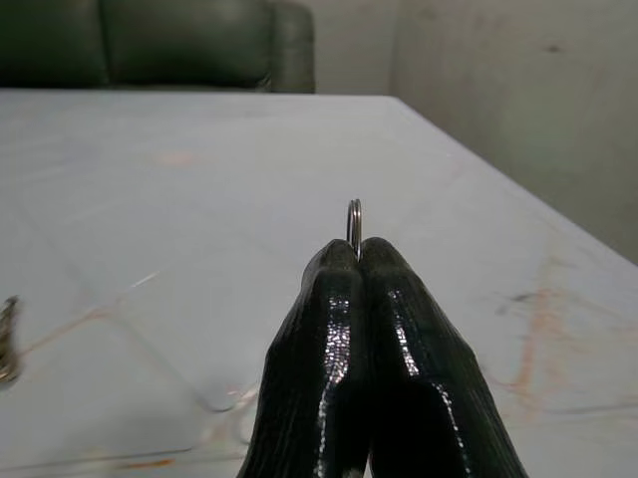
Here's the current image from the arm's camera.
From the lens, point column 195, row 257 is about 27.1 cm away.
Checking point column 310, row 276 against point column 494, row 347, the one with less depth is point column 310, row 276.
Along the camera's viewing axis, point column 333, row 344 is 6.1 cm out.
The distance from the camera to point column 279, row 194 comes out to 37.1 cm.
Judging by eye, point column 59, row 301 is 22.7 cm from the camera.
